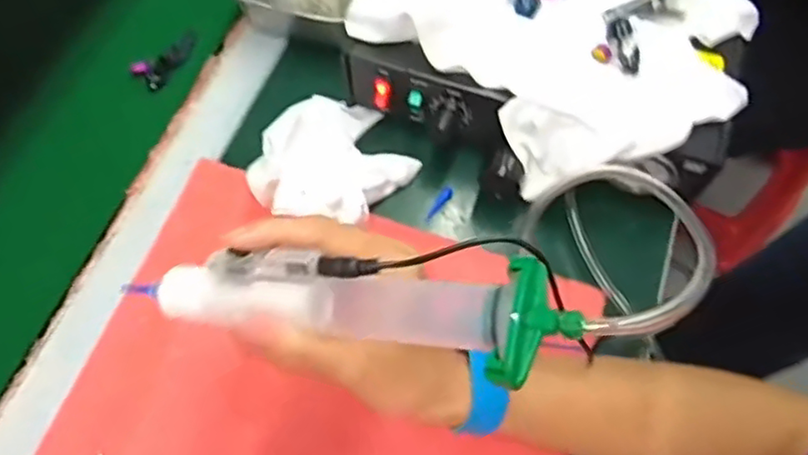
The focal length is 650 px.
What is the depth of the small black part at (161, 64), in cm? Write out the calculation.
Opposite edges: (130, 74), (196, 36)
True size ≈ 5.4 cm
Size in the image = √((196 - 130)² + (74 - 36)²) = 76 px
Distance = focal length × true size / size in the image = 650 × 5.4 / 76 = 46.2 cm
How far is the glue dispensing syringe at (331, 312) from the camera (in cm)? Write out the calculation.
Opposite edges: (161, 309), (587, 321)
True size ≈ 17.0 cm
Size in the image = √((587 - 161)² + (321 - 309)²) = 426 px
Distance = focal length × true size / size in the image = 650 × 17.0 / 426 = 25.9 cm
